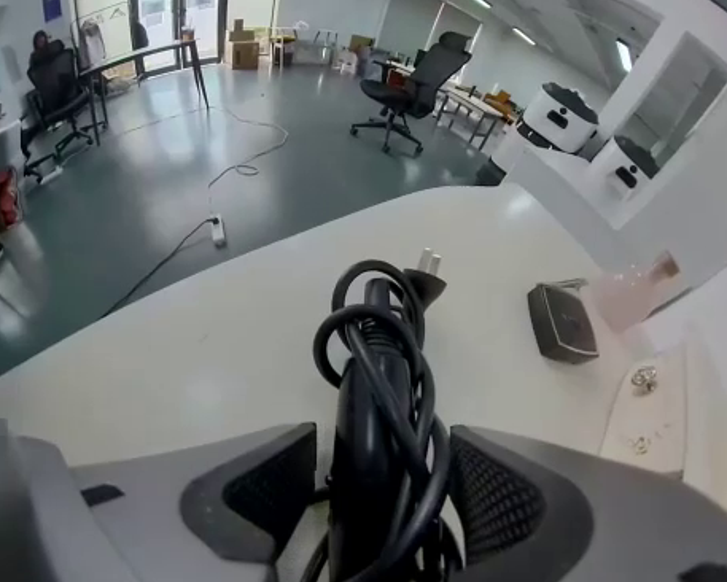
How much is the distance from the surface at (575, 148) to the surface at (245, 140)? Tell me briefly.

From the surface at (575, 148) to the surface at (245, 140) it is 2.615 meters.

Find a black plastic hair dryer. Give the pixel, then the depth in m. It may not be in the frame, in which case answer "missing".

(374, 438), 0.085 meters

